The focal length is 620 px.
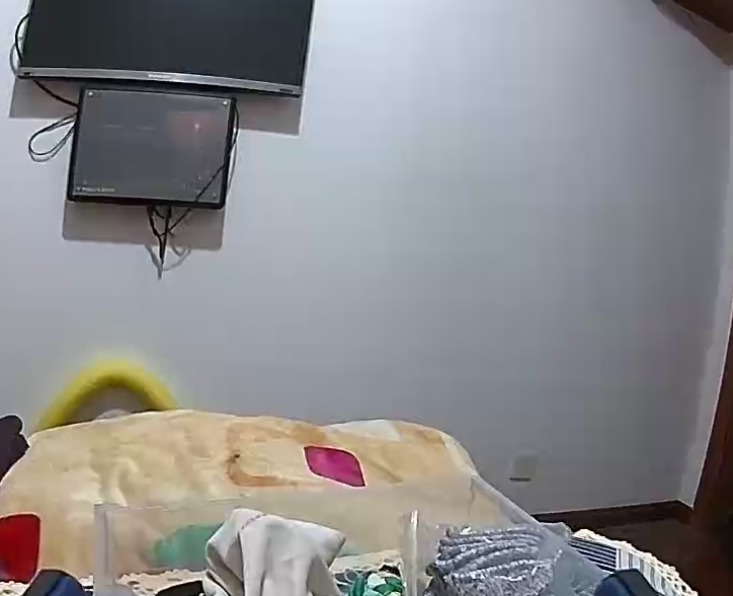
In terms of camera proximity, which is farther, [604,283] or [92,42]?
[604,283]

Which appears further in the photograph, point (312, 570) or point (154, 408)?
point (154, 408)

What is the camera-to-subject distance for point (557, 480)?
2.035 meters

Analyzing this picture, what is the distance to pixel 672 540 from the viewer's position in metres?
2.036

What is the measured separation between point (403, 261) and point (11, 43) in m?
1.236

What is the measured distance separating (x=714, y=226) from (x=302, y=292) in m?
1.644

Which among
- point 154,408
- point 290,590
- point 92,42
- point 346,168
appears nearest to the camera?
point 290,590

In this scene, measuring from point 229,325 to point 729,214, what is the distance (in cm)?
195.5

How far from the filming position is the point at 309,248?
166.1cm

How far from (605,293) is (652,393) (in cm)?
46.5

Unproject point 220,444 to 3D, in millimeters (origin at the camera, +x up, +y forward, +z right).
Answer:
(-199, 828, -203)

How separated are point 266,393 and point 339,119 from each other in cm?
77.2

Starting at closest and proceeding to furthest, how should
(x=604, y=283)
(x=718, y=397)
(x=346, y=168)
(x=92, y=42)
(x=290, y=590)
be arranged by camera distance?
(x=290, y=590) → (x=92, y=42) → (x=346, y=168) → (x=604, y=283) → (x=718, y=397)

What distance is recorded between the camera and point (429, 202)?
176.2cm

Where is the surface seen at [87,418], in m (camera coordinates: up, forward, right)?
(-0.292, 1.476, -0.722)

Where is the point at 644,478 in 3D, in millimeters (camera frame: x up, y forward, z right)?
(-668, 2189, 1096)

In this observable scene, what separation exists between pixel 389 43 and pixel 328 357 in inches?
35.80

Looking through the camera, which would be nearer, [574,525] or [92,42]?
[92,42]

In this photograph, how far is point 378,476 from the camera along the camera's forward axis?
0.874 meters

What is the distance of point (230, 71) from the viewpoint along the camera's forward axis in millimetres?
1483

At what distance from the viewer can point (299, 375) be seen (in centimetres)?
168.7

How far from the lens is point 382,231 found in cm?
172.4

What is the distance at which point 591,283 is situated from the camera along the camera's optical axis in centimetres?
198.5
